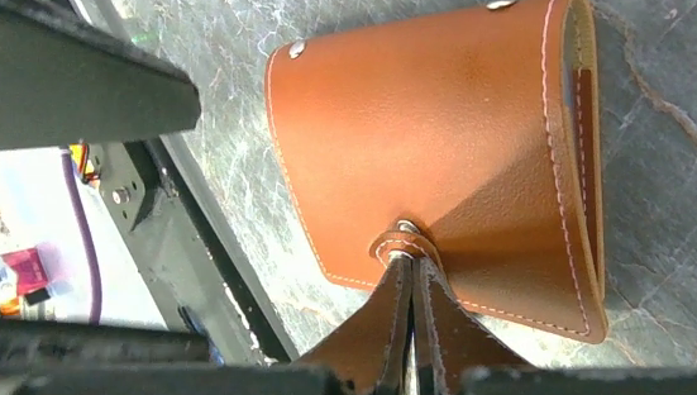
closer to camera (the surface at (x=458, y=172) vs the surface at (x=258, y=89)) - the surface at (x=458, y=172)
3D distance between the surface at (x=182, y=277) and the surface at (x=122, y=23) - 143 mm
the surface at (x=122, y=23) vs the surface at (x=326, y=290) farther - the surface at (x=122, y=23)
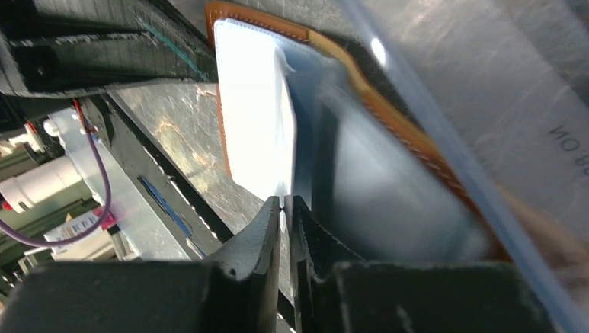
closer to camera (the surface at (x=335, y=235) vs the surface at (x=545, y=38)) - the surface at (x=545, y=38)
3D distance between the surface at (x=335, y=235) and the surface at (x=420, y=241) - 39 mm
the surface at (x=371, y=204) vs the surface at (x=500, y=106) farther - the surface at (x=371, y=204)
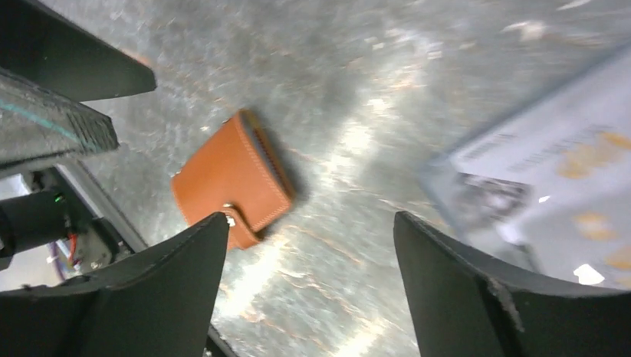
closer to camera (the surface at (x=61, y=250) vs the surface at (x=221, y=15)) - the surface at (x=221, y=15)
3D distance between the surface at (x=125, y=275) and the surface at (x=221, y=15) - 210 mm
the surface at (x=125, y=275) vs the surface at (x=429, y=56) farther - the surface at (x=429, y=56)
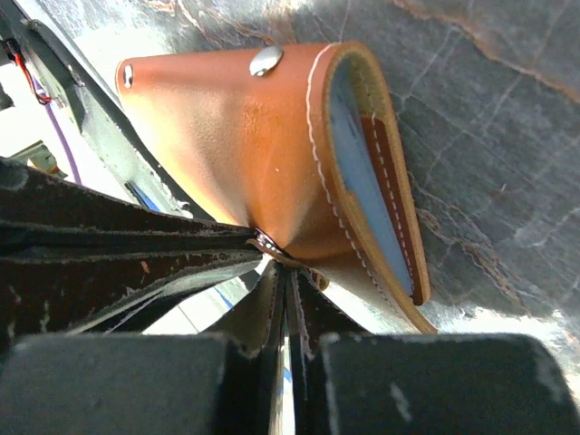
closer to camera (the surface at (x=422, y=285) vs the surface at (x=240, y=217)) - the surface at (x=422, y=285)
3D distance between the surface at (x=271, y=201) and the surface at (x=322, y=127) - 36 mm
the surface at (x=181, y=280) vs the surface at (x=322, y=127) farther - the surface at (x=181, y=280)
